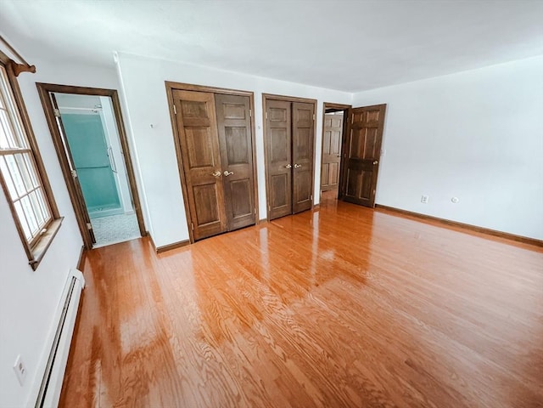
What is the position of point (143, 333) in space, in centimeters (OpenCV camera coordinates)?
(-97, 98, 163)

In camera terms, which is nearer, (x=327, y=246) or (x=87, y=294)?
(x=87, y=294)

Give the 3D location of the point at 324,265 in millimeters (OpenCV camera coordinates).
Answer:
(603, 700, 2434)

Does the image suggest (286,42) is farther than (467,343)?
Yes

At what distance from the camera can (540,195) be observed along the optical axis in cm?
268

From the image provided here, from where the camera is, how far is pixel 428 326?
1622 mm

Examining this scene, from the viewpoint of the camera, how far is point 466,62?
106 inches

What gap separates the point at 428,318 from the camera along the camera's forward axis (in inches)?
66.9

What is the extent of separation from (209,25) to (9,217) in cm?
190

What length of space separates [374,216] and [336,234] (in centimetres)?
122

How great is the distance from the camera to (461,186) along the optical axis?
3.33m

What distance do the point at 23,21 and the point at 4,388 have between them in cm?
237

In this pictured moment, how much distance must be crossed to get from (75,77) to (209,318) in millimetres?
3167

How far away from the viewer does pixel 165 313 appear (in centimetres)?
182

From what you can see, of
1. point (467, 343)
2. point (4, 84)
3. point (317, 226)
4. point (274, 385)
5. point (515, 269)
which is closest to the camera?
point (274, 385)

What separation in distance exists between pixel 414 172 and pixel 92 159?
6483 mm

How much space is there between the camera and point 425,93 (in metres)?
3.50

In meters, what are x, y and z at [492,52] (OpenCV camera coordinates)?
(2.46, -1.69, 2.38)

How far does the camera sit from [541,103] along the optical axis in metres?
2.57

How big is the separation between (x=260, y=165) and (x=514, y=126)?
135 inches

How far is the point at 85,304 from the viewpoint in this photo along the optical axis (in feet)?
6.38

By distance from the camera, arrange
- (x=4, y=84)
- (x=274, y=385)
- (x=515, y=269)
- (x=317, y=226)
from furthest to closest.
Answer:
(x=317, y=226), (x=515, y=269), (x=4, y=84), (x=274, y=385)

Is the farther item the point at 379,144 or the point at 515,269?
the point at 379,144
